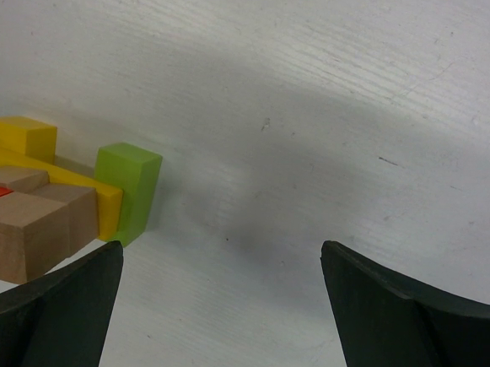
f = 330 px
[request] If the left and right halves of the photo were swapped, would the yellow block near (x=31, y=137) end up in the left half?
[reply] No.
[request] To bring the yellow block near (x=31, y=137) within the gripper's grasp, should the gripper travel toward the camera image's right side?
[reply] No.
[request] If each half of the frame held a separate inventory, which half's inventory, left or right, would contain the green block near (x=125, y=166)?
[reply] Left.
